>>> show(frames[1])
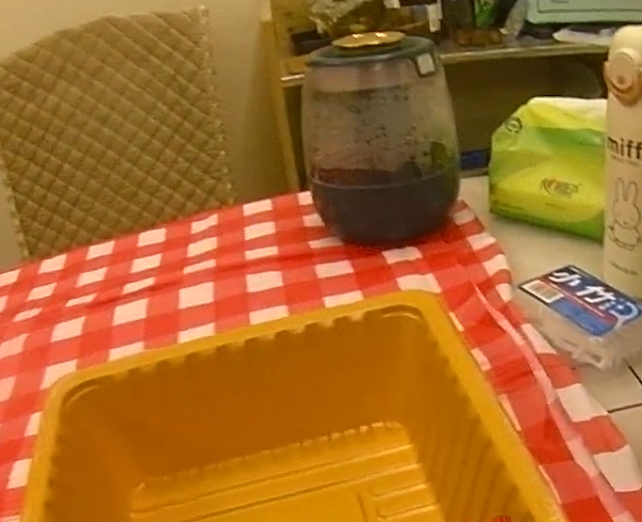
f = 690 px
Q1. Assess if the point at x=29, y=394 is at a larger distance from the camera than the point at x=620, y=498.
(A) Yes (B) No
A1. A

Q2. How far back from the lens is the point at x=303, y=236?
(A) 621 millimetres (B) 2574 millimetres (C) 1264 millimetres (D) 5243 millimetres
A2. A

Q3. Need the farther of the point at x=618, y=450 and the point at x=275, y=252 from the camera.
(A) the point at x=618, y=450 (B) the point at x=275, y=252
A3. B

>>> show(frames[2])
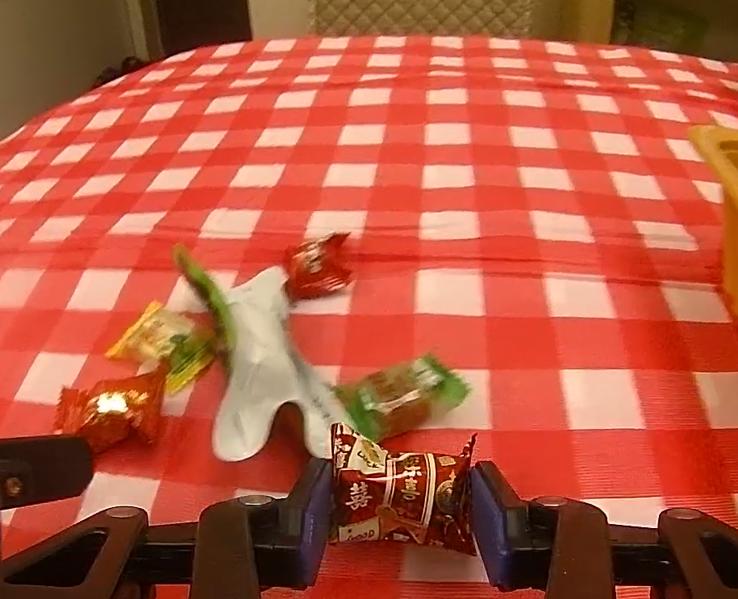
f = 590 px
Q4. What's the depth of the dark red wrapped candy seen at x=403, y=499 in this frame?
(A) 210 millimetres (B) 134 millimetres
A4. B

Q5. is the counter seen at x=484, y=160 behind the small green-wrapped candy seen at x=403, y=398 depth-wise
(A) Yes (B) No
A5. A

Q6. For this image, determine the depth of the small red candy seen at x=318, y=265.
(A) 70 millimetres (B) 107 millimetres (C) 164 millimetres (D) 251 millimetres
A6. D

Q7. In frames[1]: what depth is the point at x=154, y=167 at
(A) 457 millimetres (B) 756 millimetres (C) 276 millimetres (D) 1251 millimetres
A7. D

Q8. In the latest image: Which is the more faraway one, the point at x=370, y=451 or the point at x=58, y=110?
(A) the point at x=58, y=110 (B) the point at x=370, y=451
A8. A

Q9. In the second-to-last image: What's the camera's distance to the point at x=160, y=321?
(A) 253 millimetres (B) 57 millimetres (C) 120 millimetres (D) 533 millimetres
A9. D

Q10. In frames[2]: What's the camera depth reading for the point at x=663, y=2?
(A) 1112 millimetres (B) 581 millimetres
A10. A

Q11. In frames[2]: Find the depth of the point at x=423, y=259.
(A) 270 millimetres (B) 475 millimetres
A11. A

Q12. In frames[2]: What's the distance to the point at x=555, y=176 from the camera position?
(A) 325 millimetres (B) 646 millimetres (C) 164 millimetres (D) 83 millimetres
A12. A

